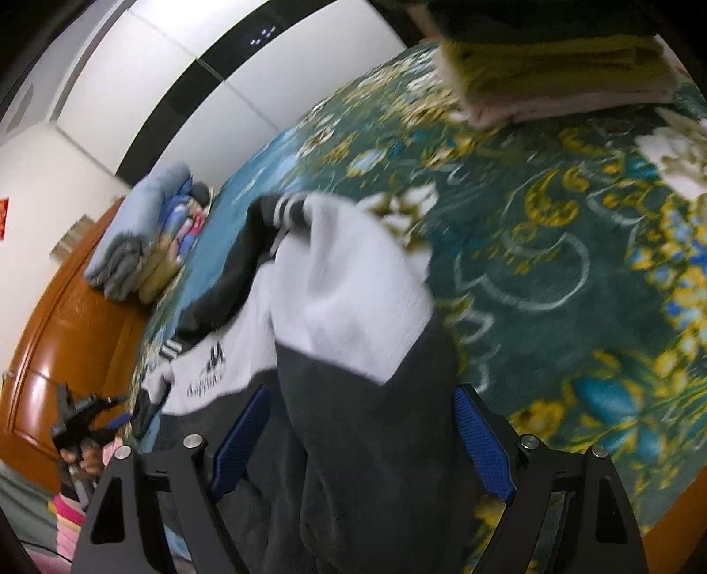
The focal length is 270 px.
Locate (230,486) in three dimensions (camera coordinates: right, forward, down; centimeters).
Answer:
(-3.9, 6.4, 5.4)

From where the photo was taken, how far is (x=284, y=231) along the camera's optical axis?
0.24 metres

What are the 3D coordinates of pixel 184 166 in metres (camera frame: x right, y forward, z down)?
(-1.000, 1.158, -0.832)

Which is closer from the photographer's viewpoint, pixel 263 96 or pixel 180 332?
pixel 180 332

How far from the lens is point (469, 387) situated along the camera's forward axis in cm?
10.6

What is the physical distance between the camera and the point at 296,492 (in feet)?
0.52

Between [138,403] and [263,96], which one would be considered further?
[263,96]

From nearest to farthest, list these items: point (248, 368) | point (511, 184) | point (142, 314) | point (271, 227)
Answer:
1. point (511, 184)
2. point (248, 368)
3. point (271, 227)
4. point (142, 314)

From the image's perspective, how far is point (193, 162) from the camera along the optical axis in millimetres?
1443

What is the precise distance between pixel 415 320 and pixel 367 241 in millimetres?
59

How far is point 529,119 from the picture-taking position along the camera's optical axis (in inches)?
7.71

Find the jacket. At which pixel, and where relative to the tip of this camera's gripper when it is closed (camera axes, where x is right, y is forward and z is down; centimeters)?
[366, 424], offset (0.3, -1.1, 1.6)

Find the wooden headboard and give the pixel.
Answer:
(66,335)

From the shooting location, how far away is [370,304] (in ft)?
0.46

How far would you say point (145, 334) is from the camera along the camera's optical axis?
92.6 centimetres

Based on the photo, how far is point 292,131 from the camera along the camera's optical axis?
1033 mm

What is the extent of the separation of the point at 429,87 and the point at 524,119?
33.5cm

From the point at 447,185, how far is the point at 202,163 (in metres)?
1.95

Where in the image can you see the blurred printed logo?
[207, 371]

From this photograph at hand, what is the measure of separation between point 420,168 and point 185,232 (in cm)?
121.6
